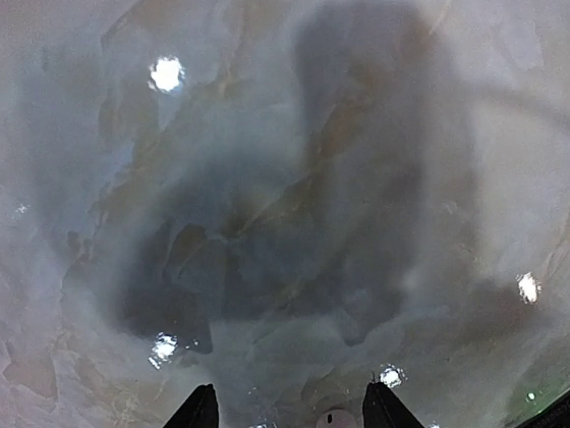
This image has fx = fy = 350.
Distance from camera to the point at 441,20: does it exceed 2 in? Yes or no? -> Yes.
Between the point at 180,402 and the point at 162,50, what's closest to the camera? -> The point at 162,50.
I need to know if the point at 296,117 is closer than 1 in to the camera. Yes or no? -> No.
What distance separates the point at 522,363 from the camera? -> 4.8 in.
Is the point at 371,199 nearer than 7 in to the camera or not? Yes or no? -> Yes.
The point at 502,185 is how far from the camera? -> 3.5 in.
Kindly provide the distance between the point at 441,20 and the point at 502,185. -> 2.0 in.
